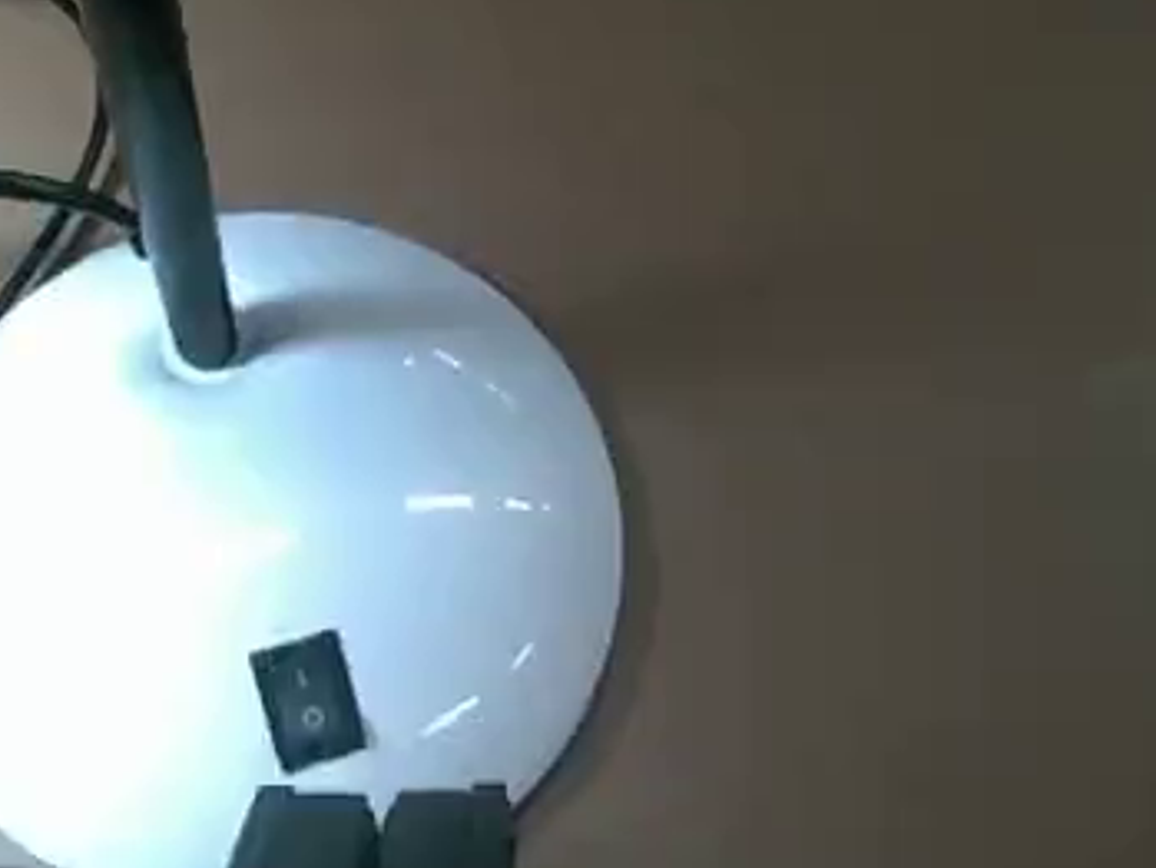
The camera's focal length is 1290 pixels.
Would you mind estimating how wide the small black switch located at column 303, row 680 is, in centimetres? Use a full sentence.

From the image, the width of the small black switch located at column 303, row 680 is estimated at 1.5 centimetres.

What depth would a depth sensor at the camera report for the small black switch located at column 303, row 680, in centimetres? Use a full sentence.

The camera sees the small black switch located at column 303, row 680 at a depth of 21.5 centimetres.

